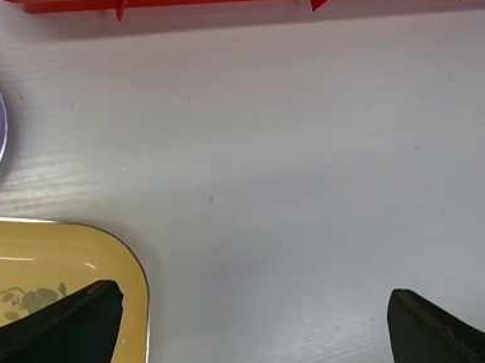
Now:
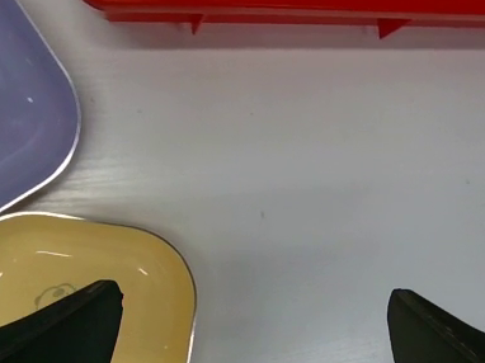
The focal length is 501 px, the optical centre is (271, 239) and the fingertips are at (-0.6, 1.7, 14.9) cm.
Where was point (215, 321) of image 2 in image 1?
[173, 312]
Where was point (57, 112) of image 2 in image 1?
out of view
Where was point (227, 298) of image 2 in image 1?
[183, 287]
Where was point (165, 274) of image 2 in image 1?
[117, 269]
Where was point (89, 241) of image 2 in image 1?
[32, 243]
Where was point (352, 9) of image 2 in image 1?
out of view
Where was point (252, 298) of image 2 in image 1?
[208, 285]
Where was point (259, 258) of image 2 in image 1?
[212, 244]
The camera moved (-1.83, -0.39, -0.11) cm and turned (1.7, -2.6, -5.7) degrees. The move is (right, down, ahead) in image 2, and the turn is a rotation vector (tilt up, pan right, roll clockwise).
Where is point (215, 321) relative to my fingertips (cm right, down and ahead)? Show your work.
Match in image 1: (173, 312)
Lens distortion: small
Corrected for the turn = (173, 312) rotated by (-1.7, 2.6, 5.7) degrees = (189, 318)
Parallax in x = 189 - 215 = -26 px
Pixels from centre = 189 - 271 = -82 px
Depth = (focal length · move right - pixels from centre · move ahead) / parallax = (501 · (-1.83) - (-82) · (-0.11)) / (-26) = (-916.83 - 9.02) / (-26) = -925.85 / (-26) = 35.6 cm
Right of the camera = (x - centre x) · depth / focal length = (215 - 271) · 35.6 / 501 = -4.0 cm
Down from the camera = (y - centre y) · depth / focal length = (321 - 239) · 35.6 / 501 = 5.8 cm
From the fingertips = (right, down, depth) - fingertips = (-4.0, 5.8, 35.6) - (-0.6, 1.7, 14.9) = (-3.4, 4.1, 20.7) cm
Between the fingers? no
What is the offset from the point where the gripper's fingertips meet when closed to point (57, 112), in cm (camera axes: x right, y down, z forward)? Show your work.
Match in image 1: out of view, so can't triangulate
Estimated depth ≈ 30.0 cm
Right of the camera = (x - centre x) · depth / focal length = (57 - 271) · 30.0 / 501 = -12.8 cm
Down from the camera = (y - centre y) · depth / focal length = (112 - 239) · 30.0 / 501 = -7.6 cm
From the fingertips = (right, down, depth) - fingertips = (-12.8, -7.6, 30.0) - (-0.6, 1.7, 14.9) = (-12.2, -9.3, 15.1) cm
Between the fingers? no
